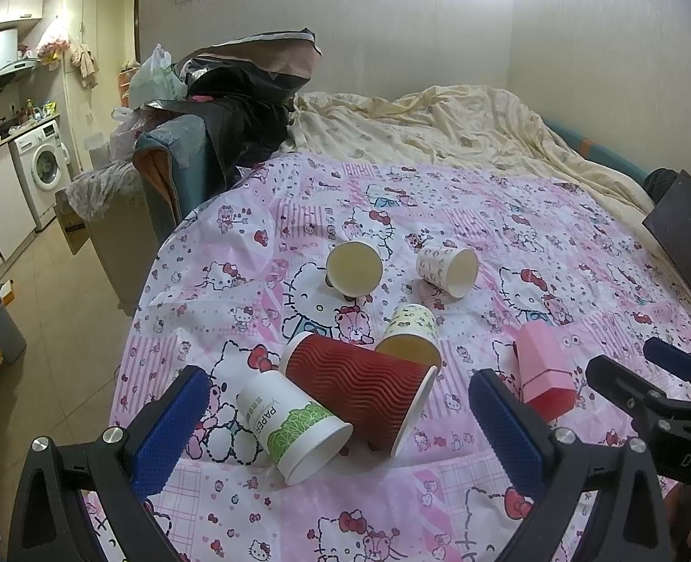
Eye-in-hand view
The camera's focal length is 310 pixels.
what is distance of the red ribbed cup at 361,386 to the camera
Depth: 9.1 in.

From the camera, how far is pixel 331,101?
It's about 51.6 in away.

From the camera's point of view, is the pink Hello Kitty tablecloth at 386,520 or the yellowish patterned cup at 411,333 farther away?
The yellowish patterned cup is further.

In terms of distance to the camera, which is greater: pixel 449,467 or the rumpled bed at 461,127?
The rumpled bed at 461,127 sits farther back.

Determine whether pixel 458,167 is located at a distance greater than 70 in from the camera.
no

